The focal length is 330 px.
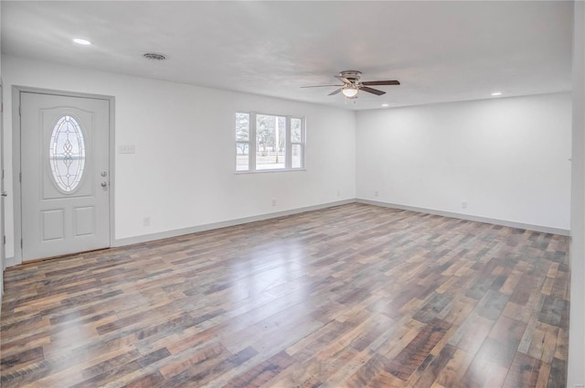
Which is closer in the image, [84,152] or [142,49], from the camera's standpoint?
[142,49]

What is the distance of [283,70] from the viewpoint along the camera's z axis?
4312 millimetres

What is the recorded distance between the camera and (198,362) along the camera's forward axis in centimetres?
226

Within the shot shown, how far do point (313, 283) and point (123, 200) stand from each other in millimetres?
3122

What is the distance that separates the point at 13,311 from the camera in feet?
9.62

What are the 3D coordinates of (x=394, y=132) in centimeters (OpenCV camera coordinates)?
(247, -149, 806)

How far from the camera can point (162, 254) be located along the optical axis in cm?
454

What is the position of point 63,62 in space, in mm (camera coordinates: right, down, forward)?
(-2844, -1629, 4141)

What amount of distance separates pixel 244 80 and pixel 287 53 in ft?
5.09

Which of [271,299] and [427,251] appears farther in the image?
[427,251]

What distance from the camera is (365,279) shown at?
372cm

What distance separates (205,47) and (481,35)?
2.62m

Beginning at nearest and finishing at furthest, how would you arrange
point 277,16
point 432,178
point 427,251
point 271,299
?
point 277,16 < point 271,299 < point 427,251 < point 432,178

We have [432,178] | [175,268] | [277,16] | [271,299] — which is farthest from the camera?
[432,178]

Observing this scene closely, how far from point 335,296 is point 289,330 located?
766 millimetres

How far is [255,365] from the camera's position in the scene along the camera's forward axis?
224 cm

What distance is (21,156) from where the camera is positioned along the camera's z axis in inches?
159

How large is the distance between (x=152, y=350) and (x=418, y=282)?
2705 mm

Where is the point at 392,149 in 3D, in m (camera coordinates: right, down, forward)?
(2.45, -1.09, 8.16)

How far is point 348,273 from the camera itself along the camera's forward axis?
154 inches

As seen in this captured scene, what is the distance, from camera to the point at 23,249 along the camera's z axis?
412 centimetres

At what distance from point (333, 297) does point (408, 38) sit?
256cm
